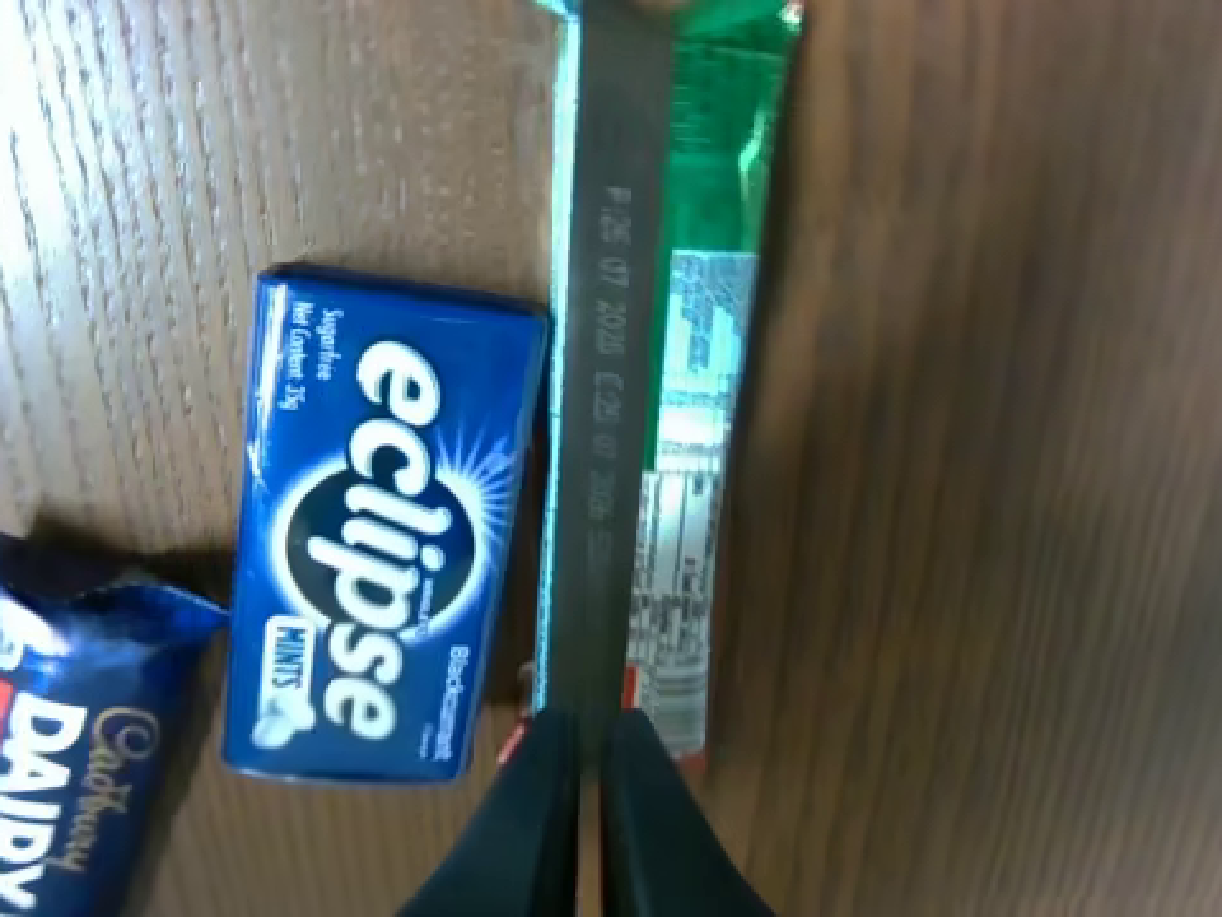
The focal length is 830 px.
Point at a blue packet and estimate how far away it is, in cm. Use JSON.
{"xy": [393, 365], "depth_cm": 11.4}
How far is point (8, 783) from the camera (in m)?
0.13
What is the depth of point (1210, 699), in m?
0.20
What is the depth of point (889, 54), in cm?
13.2
